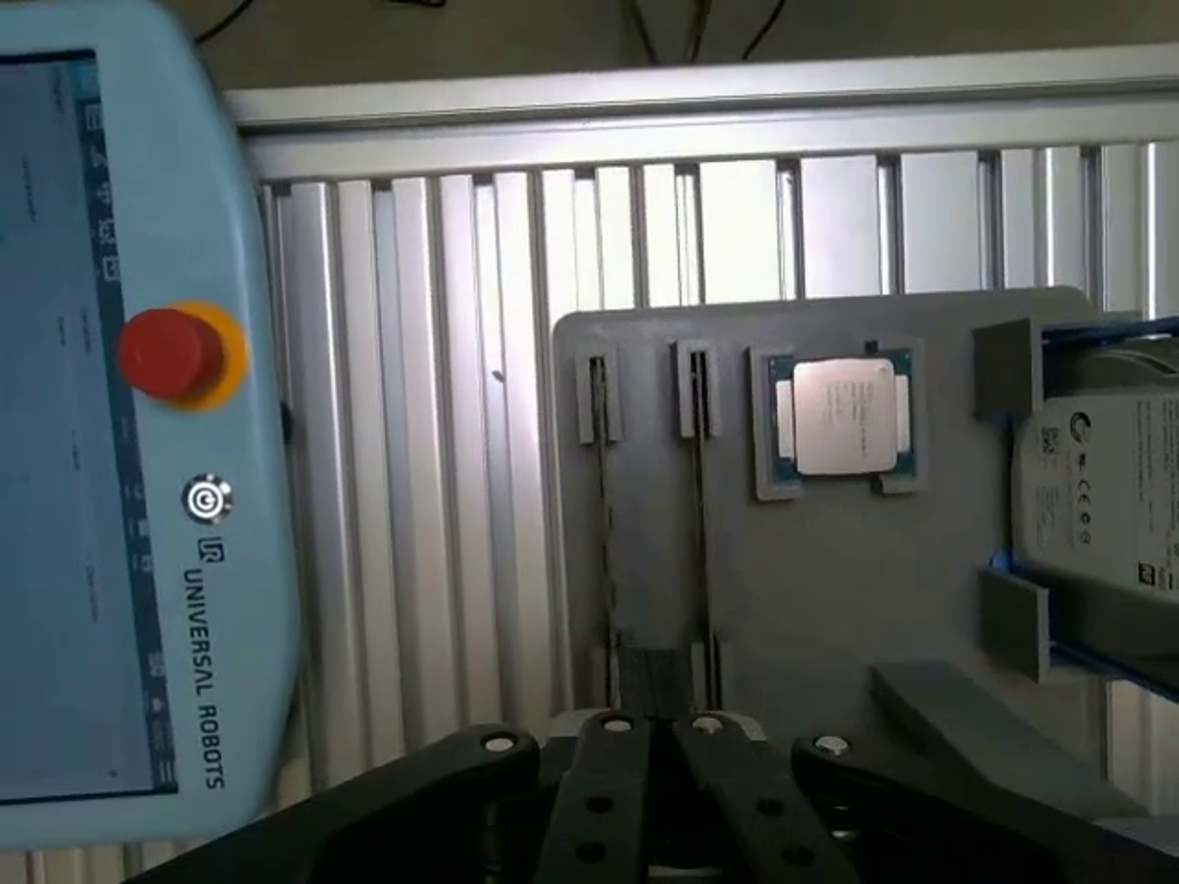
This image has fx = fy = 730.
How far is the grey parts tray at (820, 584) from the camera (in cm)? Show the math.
True size ≈ 17.0 cm
Edges: (566, 535), (1002, 525)
Size in the image = √((1002 - 566)² + (535 - 525)²) = 436 px
Depth = focal length × true size / size in the image = 730 × 17.0 / 436 = 28.5 cm
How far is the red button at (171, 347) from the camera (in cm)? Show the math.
True size ≈ 2.8 cm
Edges: (171, 310), (171, 398)
Size in the image = 398 - 310 = 88 px
Depth = focal length × true size / size in the image = 730 × 2.8 / 88 = 23.2 cm
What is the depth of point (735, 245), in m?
0.286
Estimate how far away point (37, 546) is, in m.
0.258
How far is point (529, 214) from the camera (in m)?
0.288
